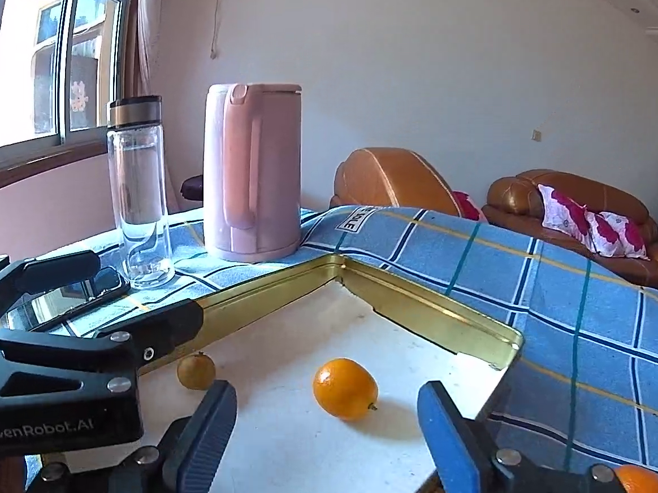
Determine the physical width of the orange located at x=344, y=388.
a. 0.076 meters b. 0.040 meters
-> b
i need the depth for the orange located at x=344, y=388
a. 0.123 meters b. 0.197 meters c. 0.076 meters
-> b
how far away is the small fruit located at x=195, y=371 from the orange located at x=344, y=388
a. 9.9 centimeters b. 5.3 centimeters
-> a
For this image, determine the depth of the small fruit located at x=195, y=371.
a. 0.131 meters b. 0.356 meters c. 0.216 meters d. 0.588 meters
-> c
